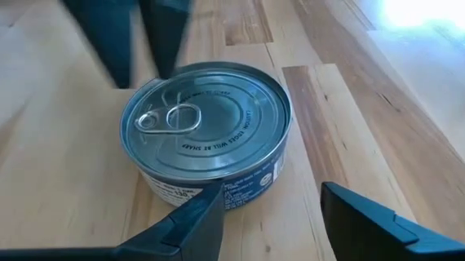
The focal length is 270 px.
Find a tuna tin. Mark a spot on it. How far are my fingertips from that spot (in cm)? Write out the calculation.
Where the fingertips would meet: pixel (277, 193), depth ~ 10.9 cm
Tuna tin: pixel (207, 118), depth ~ 13.1 cm
Forward = object depth - fingertip depth = 13.1 - 10.9 = 2.2 cm
Right of the fingertips ~ -3.3 cm
Down from the fingertips ~ -3.3 cm
Total distance = sqrt(forward**2 + right**2 + down**2) = sqrt(2.2**2 + (-3.3)**2 + (-3.3)**2) = 5.2 cm
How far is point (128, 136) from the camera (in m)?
0.126
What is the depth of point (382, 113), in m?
0.174
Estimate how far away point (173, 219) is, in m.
0.072
